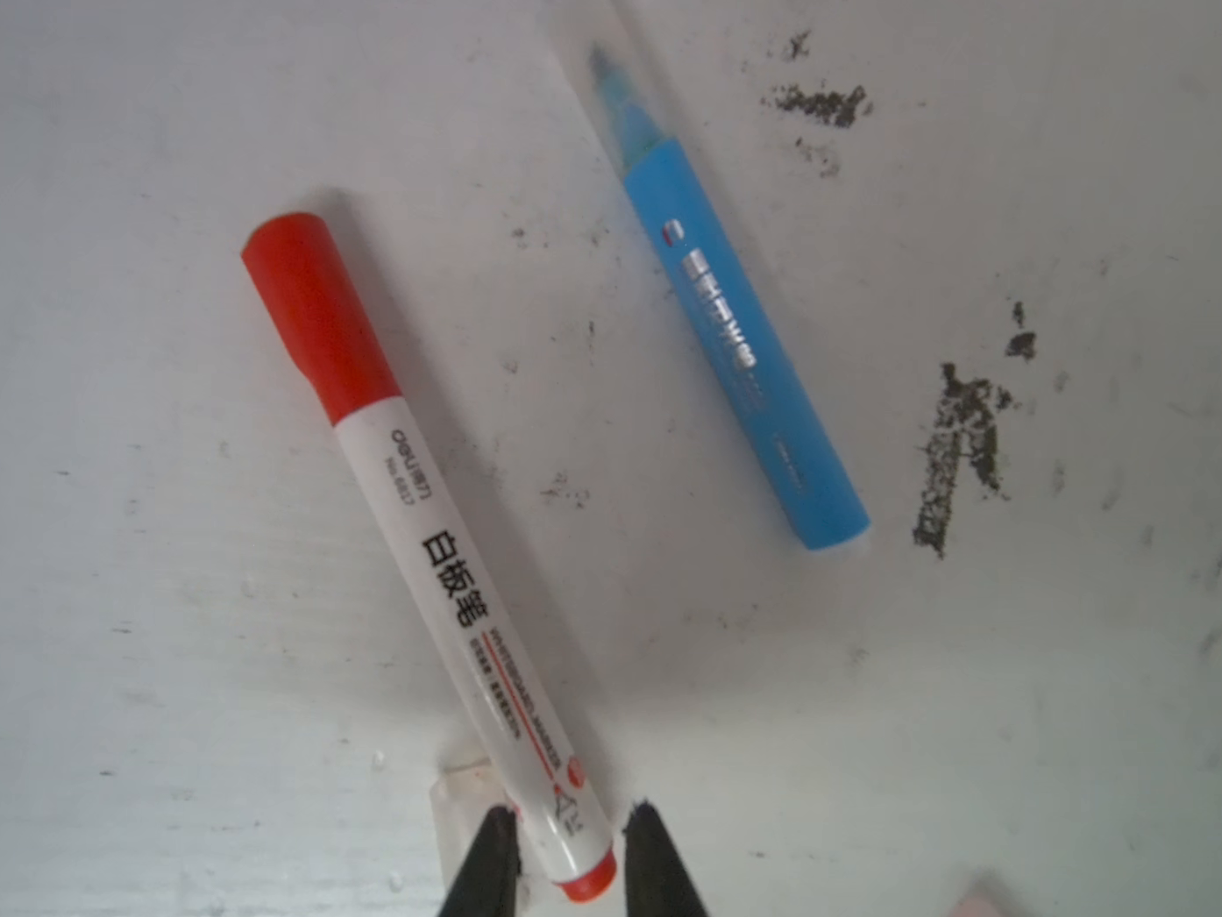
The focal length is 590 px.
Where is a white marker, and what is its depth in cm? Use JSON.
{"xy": [463, 591], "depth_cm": 12.3}
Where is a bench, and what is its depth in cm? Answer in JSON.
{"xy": [7, 437], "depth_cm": 11.7}
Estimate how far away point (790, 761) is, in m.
0.146
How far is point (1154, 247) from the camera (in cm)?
16.8
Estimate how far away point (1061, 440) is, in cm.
16.1
